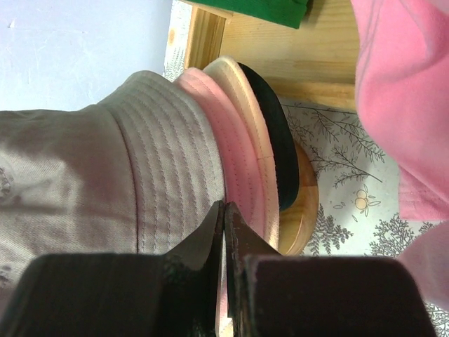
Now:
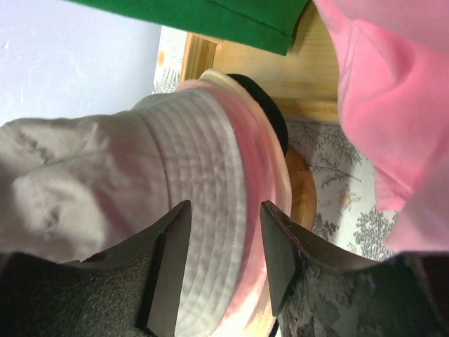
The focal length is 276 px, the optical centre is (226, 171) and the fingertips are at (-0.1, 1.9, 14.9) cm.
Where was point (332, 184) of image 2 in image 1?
[347, 183]
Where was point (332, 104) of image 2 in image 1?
[349, 87]
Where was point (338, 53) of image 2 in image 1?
[359, 23]
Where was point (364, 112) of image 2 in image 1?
[387, 97]
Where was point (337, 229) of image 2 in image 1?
[350, 236]
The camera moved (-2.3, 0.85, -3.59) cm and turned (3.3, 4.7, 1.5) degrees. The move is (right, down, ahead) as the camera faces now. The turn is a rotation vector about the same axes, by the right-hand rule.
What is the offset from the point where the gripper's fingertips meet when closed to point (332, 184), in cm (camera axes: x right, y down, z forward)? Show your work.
Match in image 1: (347, 183)
Lens distortion: small
With the camera's turn undone = (347, 183) rotated by (-3.3, -4.7, -1.5) degrees = (322, 196)
Shift in y = 196 - 184 = 12 px
Pixels from centre = 196 - 171 = 25 px
Depth = (focal length * move down - pixels from centre * move ahead) / shift = (276 * 0.85 - 25 * (-3.59)) / 12 = (234.6 - (-89.75)) / 12 = 324.35 / 12 = 27.0 cm
Right of the camera = (x - centre x) * depth / focal length = (332 - 226) * 27.0 / 276 = 10.4 cm
Down from the camera = (y - centre y) * depth / focal length = (184 - 171) * 27.0 / 276 = 1.3 cm
From the fingertips = (right, down, depth) - fingertips = (10.4, 1.3, 27.0) - (-0.1, 1.9, 14.9) = (10.5, -0.6, 12.1) cm
If I closed now, would that point be between the fingertips? no
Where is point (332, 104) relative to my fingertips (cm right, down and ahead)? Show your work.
Match in image 1: (349, 87)
Lens distortion: small
With the camera's turn undone = (349, 87) rotated by (-3.3, -4.7, -1.5) degrees = (319, 104)
Shift in x = 319 - 332 = -13 px
Pixels from centre = 319 - 226 = 93 px
Depth = (focal length * move right - pixels from centre * move ahead) / shift = (276 * (-2.3) - 93 * (-3.59)) / (-13) = (-634.8 - (-333.87)) / (-13) = -300.93 / (-13) = 23.1 cm
Right of the camera = (x - centre x) * depth / focal length = (332 - 226) * 23.1 / 276 = 8.9 cm
Down from the camera = (y - centre y) * depth / focal length = (104 - 171) * 23.1 / 276 = -5.6 cm
From the fingertips = (right, down, depth) - fingertips = (8.9, -5.6, 23.1) - (-0.1, 1.9, 14.9) = (9.0, -7.5, 8.2) cm
If I closed now, would that point be between the fingertips? no
